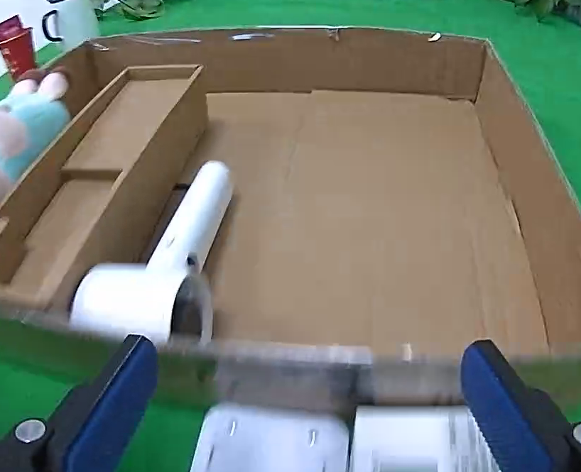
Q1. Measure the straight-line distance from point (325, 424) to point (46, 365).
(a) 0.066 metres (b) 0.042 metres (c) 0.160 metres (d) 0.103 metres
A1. (c)

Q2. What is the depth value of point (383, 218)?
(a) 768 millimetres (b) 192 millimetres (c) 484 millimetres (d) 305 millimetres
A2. (d)

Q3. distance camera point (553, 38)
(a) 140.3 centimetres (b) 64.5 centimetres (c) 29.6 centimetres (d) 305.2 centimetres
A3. (b)

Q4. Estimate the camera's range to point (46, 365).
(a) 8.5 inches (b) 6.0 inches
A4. (a)

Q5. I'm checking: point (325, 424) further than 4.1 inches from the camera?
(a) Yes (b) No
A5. (a)

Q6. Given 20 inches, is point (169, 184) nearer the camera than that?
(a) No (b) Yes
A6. (b)

